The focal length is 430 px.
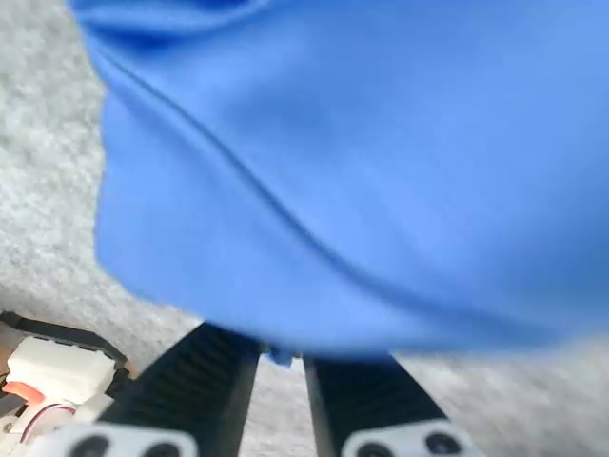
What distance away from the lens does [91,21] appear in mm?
84

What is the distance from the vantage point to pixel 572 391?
0.134m

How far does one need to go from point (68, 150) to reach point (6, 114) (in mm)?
19

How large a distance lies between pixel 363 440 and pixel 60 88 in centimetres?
10.6

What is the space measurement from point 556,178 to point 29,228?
168 mm

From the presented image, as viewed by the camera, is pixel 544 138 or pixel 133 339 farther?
pixel 133 339

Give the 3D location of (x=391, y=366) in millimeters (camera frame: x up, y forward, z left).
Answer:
(-31, 99, -18)

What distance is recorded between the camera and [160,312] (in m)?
0.174

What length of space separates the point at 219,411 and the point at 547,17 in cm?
9.0

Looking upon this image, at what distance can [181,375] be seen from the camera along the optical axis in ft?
0.303

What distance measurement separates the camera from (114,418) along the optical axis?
0.255ft

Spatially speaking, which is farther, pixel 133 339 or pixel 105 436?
pixel 133 339

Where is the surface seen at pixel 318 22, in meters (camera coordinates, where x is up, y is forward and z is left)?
(0.036, 0.074, -0.001)

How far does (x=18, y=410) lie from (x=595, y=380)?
291 mm

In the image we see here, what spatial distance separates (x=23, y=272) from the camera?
184mm

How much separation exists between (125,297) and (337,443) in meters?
0.125

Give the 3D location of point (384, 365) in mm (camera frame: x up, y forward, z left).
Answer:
(-31, 99, -16)

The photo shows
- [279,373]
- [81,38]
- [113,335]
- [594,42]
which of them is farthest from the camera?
[113,335]

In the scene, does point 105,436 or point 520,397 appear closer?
point 105,436

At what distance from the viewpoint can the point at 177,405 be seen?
0.084 meters

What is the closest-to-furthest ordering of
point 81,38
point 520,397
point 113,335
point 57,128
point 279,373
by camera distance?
point 81,38 < point 57,128 < point 520,397 < point 279,373 < point 113,335

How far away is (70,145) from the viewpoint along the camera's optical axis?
12.0 cm

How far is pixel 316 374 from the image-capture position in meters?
0.099
